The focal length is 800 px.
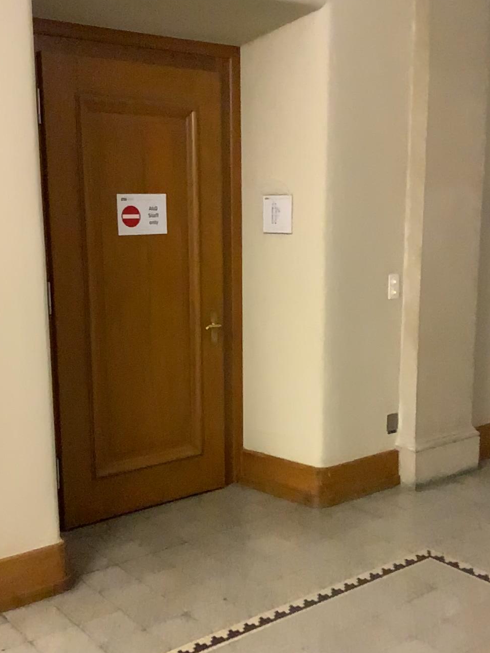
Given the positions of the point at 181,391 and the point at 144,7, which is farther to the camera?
the point at 181,391

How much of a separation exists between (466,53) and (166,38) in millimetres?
1746

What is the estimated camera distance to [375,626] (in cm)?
319

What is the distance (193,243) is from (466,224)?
5.43 ft

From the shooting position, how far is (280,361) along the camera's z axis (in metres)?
4.59

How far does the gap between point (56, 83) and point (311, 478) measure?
8.03 ft

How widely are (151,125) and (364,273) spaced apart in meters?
1.42

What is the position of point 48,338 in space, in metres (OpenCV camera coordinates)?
(-0.89, 0.05, 3.64)

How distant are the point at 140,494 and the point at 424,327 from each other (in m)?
1.89

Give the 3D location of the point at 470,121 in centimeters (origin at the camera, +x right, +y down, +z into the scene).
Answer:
(133, -120, 477)

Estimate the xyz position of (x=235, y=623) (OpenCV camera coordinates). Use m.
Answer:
(-0.04, 1.20, 3.23)

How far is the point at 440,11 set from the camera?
4486 mm

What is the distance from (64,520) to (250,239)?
1860mm

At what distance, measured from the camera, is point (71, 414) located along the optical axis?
13.4 feet

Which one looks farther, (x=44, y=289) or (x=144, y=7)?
(x=144, y=7)

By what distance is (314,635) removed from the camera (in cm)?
314

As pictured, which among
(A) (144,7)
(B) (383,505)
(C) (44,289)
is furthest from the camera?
(B) (383,505)

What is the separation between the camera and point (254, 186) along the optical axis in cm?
459

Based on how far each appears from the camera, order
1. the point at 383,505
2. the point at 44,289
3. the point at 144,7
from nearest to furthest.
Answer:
the point at 44,289, the point at 144,7, the point at 383,505

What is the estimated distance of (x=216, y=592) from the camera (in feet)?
11.5

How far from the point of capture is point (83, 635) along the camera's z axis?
315cm

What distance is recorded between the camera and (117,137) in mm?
4103
